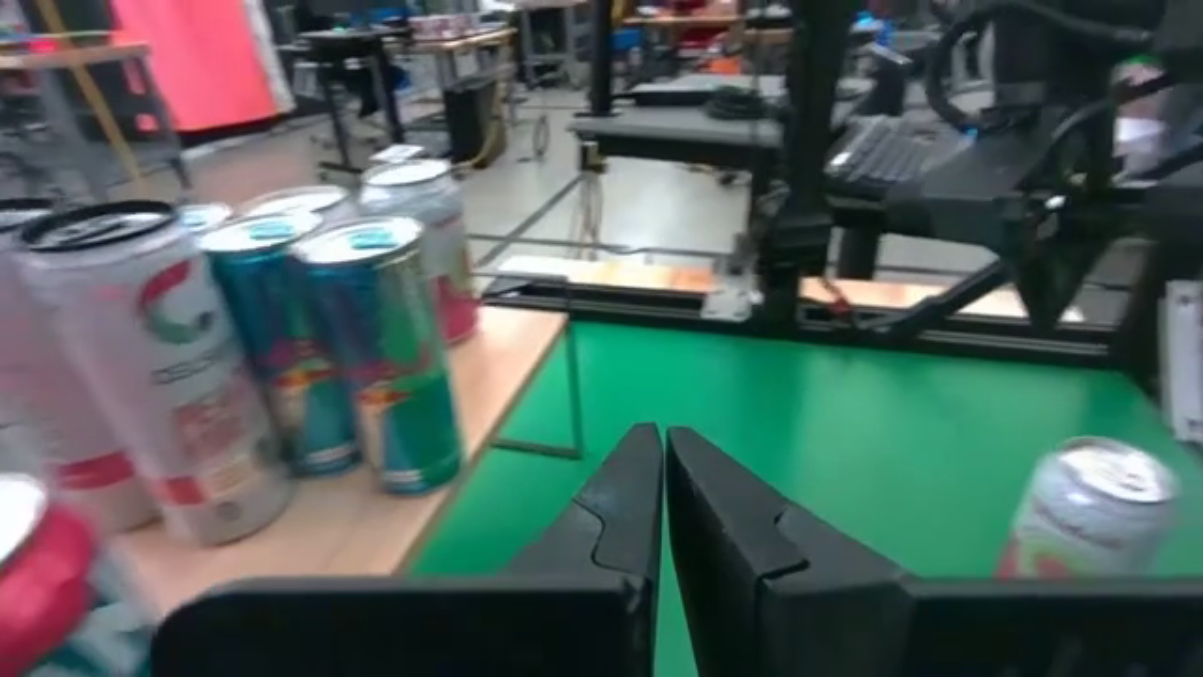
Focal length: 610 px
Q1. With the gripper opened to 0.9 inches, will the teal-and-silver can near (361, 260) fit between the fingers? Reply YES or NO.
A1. NO

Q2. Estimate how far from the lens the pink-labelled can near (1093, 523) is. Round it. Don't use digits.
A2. thirteen inches

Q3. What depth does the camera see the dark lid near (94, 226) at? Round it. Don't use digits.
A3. nine inches

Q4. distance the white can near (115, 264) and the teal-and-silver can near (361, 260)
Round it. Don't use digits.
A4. three inches

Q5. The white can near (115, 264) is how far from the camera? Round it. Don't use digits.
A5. nine inches

